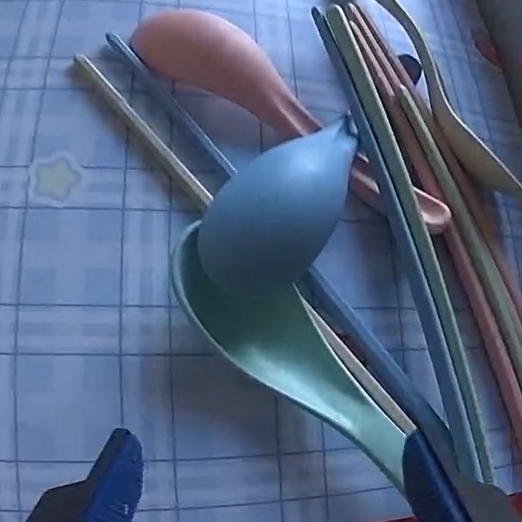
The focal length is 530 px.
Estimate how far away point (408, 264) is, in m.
0.189
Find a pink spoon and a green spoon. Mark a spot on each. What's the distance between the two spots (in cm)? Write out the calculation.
Pink spoon: at (200, 50), depth ≈ 18.1 cm
Green spoon: at (267, 336), depth ≈ 16.9 cm
Offset in the image plane ≈ 10.9 cm
Depth offset = 18.1 − 16.9 = 1.2 cm
Total distance = √(offset in the image plane² + depth offset²) = √(10.9² + 1.2²) = 11.0 cm
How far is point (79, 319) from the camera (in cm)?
16.4
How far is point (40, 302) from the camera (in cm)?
16.1
